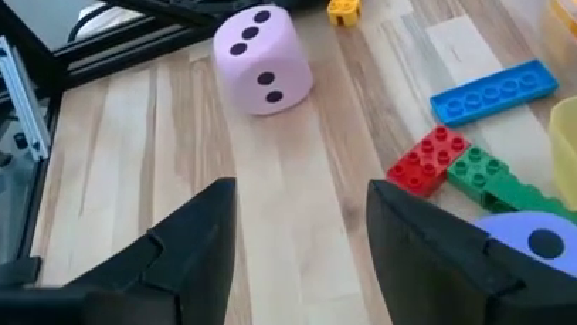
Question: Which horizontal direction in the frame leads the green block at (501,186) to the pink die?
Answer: Left.

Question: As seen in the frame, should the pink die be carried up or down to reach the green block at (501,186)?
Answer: Down.

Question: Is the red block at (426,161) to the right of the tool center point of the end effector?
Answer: Yes.

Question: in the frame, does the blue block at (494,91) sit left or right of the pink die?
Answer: Right.

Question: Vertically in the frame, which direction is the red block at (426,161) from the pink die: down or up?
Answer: Down.

